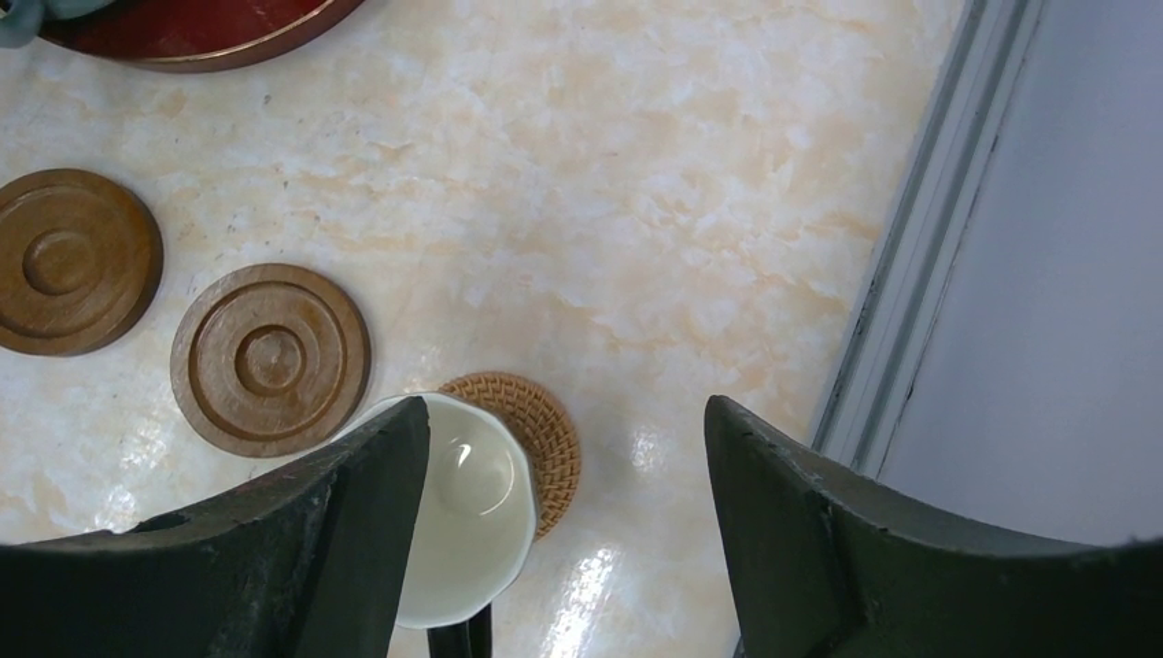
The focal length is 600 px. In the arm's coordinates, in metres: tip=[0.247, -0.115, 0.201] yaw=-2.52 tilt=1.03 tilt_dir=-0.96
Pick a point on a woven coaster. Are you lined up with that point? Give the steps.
Woven coaster: at (514, 398)
Where the gripper would land if lowered vertically: (565, 422)
Offset right in the image ≈ -0.029 m
Offset up in the image ≈ 0.013 m
Image right, in the arm's axes = (cos(yaw), sin(yaw)) = (cos(-2.52), sin(-2.52)) = (-0.813, -0.582)
Image up, in the arm's axes = (-sin(yaw), cos(yaw)) = (0.582, -0.813)
Move = offset right × image right + offset up × image up = -0.029 × (-0.813, -0.582) + 0.013 × (0.582, -0.813) = (0.031, 0.006) m
Target = tip + move = (0.247, -0.115) + (0.031, 0.006) = (0.278, -0.109) m
Distance to move = √(0.031² + 0.006²) = 0.032 m
Lined up (within 0.02 m)? 0.032 ≥ 0.02, so no
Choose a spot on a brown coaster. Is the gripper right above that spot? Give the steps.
Brown coaster: at (272, 348)
Where the gripper would land if lowered vertically: (565, 422)
Offset right in the image ≈ -0.167 m
Offset up in the image ≈ 0.040 m
Image right, in the arm's axes = (cos(yaw), sin(yaw)) = (cos(-2.52), sin(-2.52)) = (-0.813, -0.582)
Image up, in the arm's axes = (-sin(yaw), cos(yaw)) = (0.582, -0.813)
Move = offset right × image right + offset up × image up = -0.167 × (-0.813, -0.582) + 0.040 × (0.582, -0.813) = (0.159, 0.065) m
Target = tip + move = (0.247, -0.115) + (0.159, 0.065) = (0.406, -0.050) m
Distance to move = √(0.159² + 0.065²) = 0.172 m
Lined up (within 0.02 m)? 0.172 ≥ 0.02, so no
